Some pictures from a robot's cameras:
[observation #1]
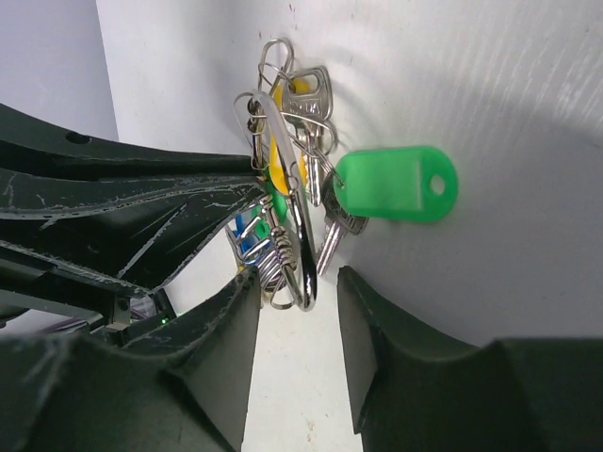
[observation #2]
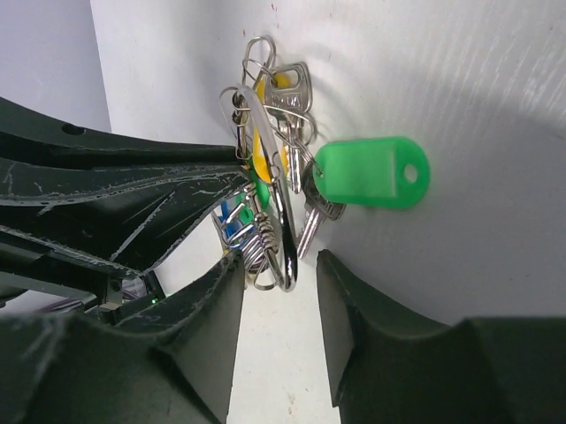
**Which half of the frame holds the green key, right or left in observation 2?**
right

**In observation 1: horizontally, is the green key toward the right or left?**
right

